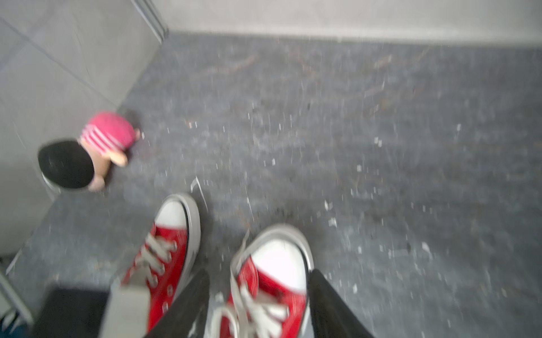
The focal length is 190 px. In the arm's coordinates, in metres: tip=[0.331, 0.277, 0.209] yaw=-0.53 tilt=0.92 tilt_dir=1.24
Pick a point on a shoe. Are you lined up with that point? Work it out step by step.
Shoe: pixel (266, 309)
Spot straight below the gripper: (293, 269)
Error right in the picture ≈ -0.032 m
Error up in the picture ≈ -0.037 m
Picture right, in the arm's axes = (cos(yaw), sin(yaw)) = (cos(-0.53), sin(-0.53)) = (0.863, -0.506)
Picture up, in the arm's axes = (-sin(yaw), cos(yaw)) = (0.506, 0.863)
Move = error right × picture right + error up × picture up = -0.032 × (0.863, -0.506) + (-0.037) × (0.506, 0.863) = (-0.046, -0.016) m
Target = tip + move = (0.331, 0.277) + (-0.046, -0.016) = (0.285, 0.261) m
Length of the move = √((-0.046)² + (-0.016)²) = 0.049 m
Lined up (within 0.02 m)? 0.049 ≥ 0.02, so no
